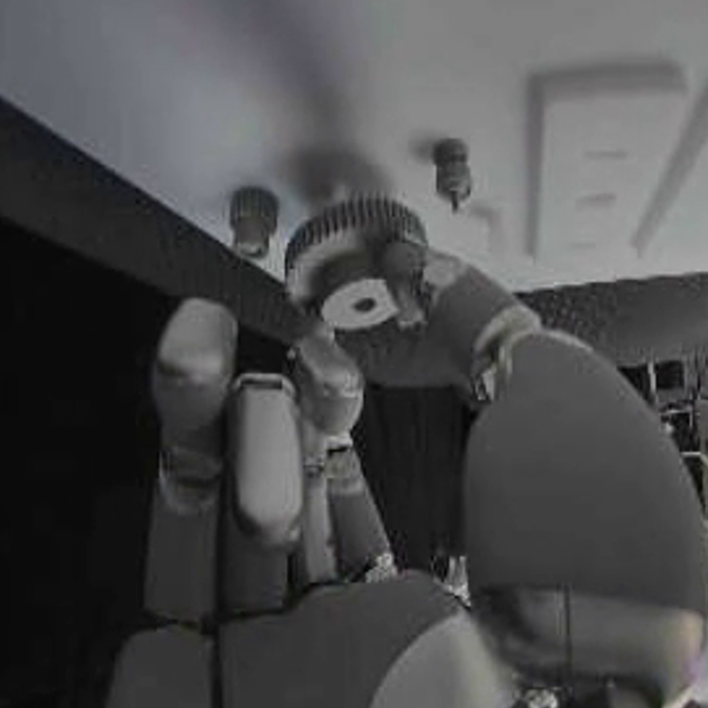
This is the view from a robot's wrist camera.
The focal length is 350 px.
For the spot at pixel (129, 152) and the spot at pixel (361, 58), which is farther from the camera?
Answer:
The spot at pixel (129, 152)
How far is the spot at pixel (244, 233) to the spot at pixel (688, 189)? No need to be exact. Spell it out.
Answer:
Twenty centimetres
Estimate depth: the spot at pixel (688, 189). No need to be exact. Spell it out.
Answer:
Ten centimetres
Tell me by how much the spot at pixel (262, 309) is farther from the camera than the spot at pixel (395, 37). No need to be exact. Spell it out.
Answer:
Twenty-one centimetres
